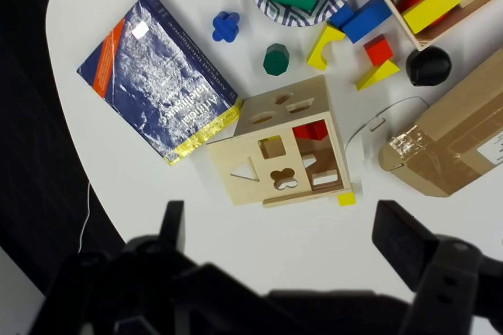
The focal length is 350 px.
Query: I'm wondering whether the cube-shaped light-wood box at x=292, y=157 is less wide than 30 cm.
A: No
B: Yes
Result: B
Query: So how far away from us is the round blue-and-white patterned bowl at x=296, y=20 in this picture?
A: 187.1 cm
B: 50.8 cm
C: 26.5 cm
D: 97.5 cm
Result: B
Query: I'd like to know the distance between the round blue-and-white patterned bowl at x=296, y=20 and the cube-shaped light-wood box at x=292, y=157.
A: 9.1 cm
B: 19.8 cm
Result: B
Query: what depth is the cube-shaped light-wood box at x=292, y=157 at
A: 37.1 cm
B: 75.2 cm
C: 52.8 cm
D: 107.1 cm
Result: C
